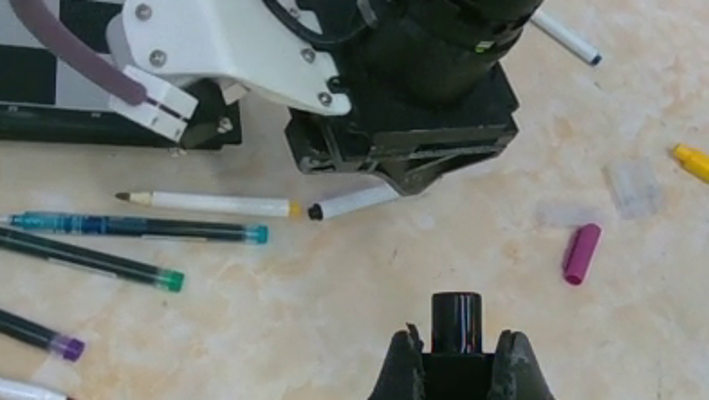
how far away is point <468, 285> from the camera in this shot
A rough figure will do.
43 centimeters

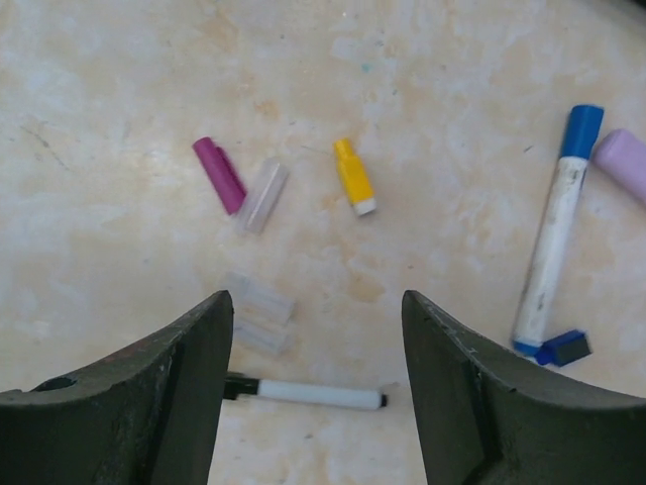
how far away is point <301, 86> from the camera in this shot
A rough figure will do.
24 centimeters

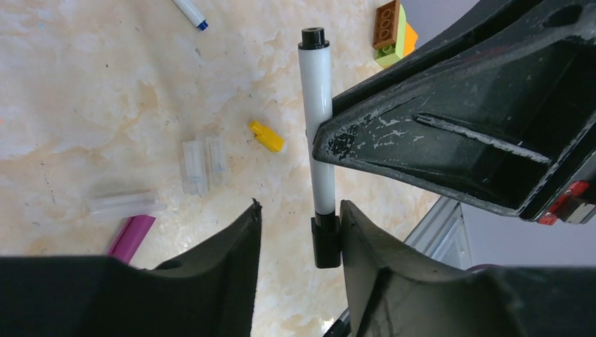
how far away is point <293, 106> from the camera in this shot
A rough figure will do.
31 centimeters

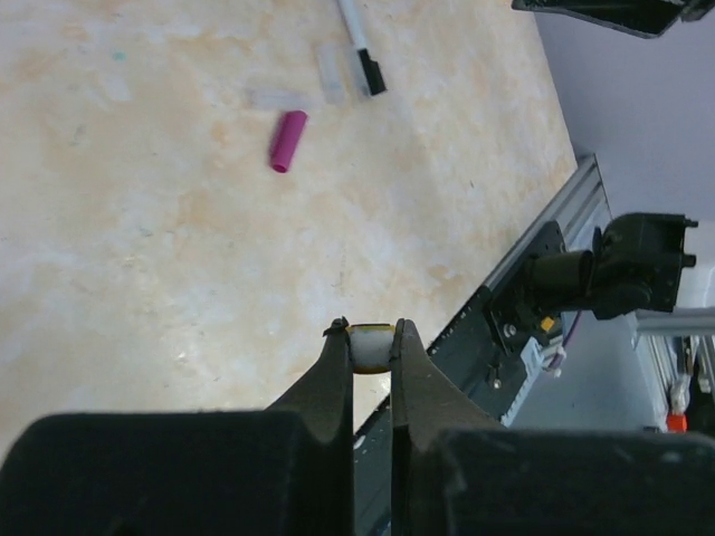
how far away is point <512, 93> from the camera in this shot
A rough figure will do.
54 centimeters

